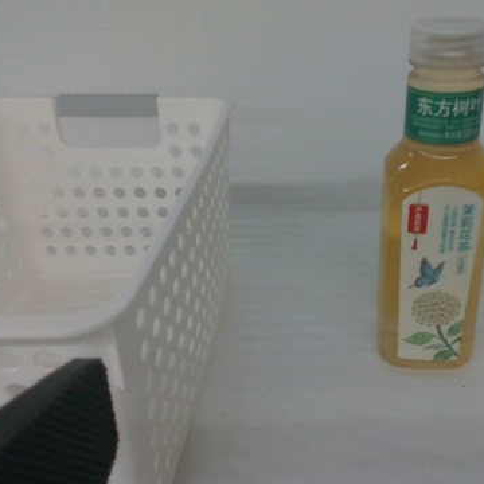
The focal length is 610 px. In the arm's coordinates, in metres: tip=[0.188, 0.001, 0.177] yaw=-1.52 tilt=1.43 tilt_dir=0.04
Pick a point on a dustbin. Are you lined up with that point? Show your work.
Dustbin: at (71, 281)
Going straight down, the gripper lands: below the image
Error right in the image ≈ -0.193 m
Error up in the image ≈ 0.310 m
Image right, in the arm's axes = (cos(yaw), sin(yaw)) = (cos(-1.52), sin(-1.52)) = (0.051, -0.999)
Image up, in the arm's axes = (-sin(yaw), cos(yaw)) = (0.999, 0.051)
Move = error right · image right + error up · image up = -0.193 · (0.051, -0.999) + 0.310 · (0.999, 0.051) = (0.300, 0.209) m
New position = tip + move = (0.188, 0.001) + (0.300, 0.209) = (0.488, 0.210) m
Length of the move = √(0.300² + 0.209²) = 0.366 m
Lined up (within 0.02 m)? 0.366 ≥ 0.02, so no
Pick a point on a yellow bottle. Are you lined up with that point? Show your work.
Yellow bottle: at (436, 202)
Going straight down, the gripper lands: below the image
Error right in the image ≈ 0.056 m
Error up in the image ≈ 0.195 m
Image right, in the arm's axes = (cos(yaw), sin(yaw)) = (cos(-1.52), sin(-1.52)) = (0.051, -0.999)
Image up, in the arm's axes = (-sin(yaw), cos(yaw)) = (0.999, 0.051)
Move = error right · image right + error up · image up = 0.056 · (0.051, -0.999) + 0.195 · (0.999, 0.051) = (0.198, -0.046) m
New position = tip + move = (0.188, 0.001) + (0.198, -0.046) = (0.386, -0.045) m
Length of the move = √(0.198² + (-0.046)²) = 0.203 m
Lined up (within 0.02 m)? 0.203 ≥ 0.02, so no
